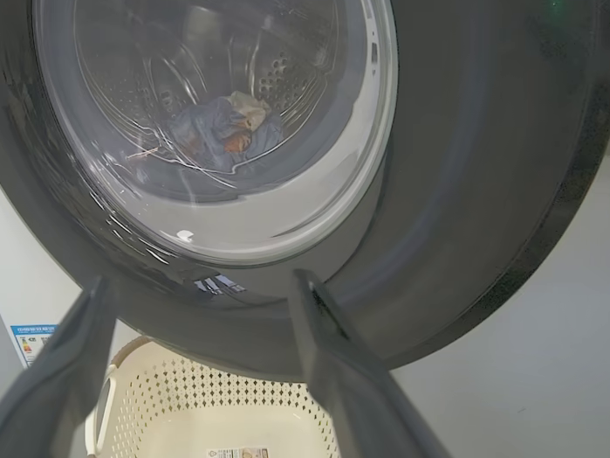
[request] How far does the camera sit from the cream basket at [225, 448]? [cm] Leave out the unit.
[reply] 53.7
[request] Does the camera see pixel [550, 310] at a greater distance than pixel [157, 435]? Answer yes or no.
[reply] yes
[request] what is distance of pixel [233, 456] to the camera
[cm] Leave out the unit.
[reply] 53.1
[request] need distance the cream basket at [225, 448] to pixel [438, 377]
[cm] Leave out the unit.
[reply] 32.8
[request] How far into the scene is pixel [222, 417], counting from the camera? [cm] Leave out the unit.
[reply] 57.2
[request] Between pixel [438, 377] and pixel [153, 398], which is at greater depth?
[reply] pixel [438, 377]
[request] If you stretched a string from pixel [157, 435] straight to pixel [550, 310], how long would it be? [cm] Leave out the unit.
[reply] 68.3
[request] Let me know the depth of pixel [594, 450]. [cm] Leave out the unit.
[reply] 60.6
